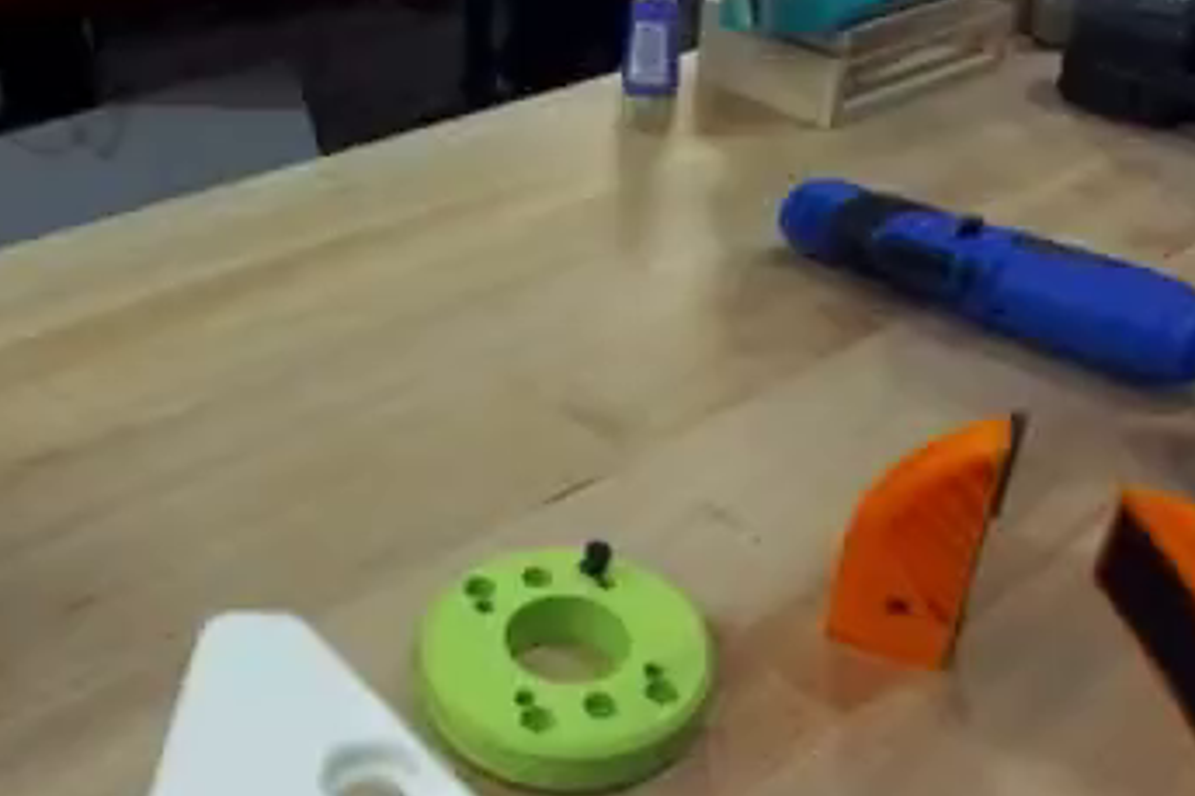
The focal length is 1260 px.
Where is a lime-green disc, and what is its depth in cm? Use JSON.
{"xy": [557, 735], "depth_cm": 35.4}
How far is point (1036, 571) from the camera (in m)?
0.444
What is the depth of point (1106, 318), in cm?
52.7
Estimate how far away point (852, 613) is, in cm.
40.5
